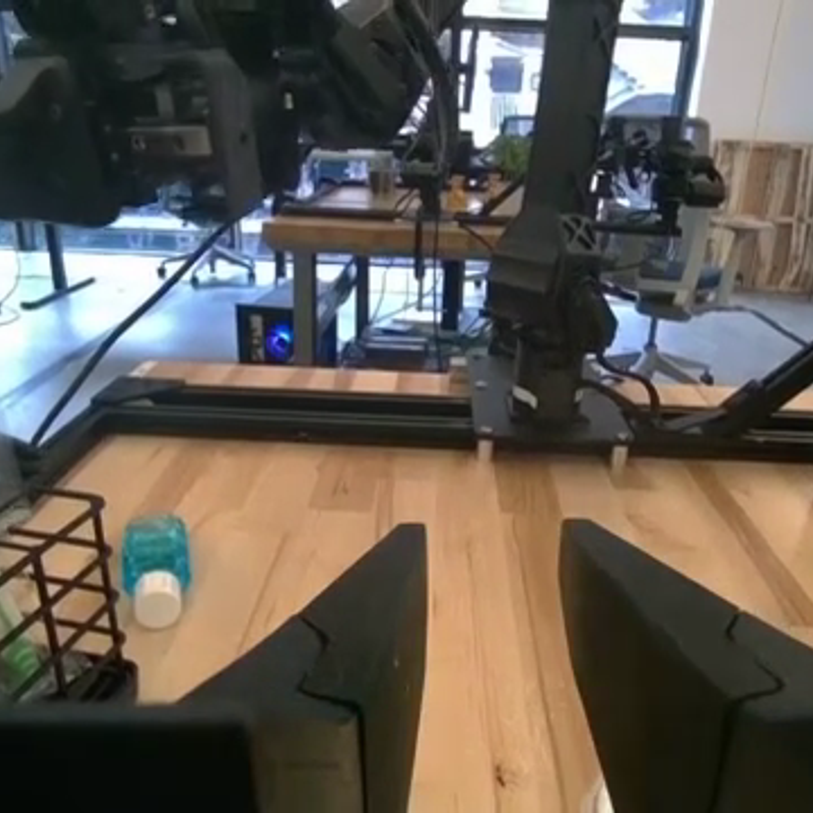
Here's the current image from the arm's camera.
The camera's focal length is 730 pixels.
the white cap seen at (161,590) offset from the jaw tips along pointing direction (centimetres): 22.4
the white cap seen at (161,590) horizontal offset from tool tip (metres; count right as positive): -0.151
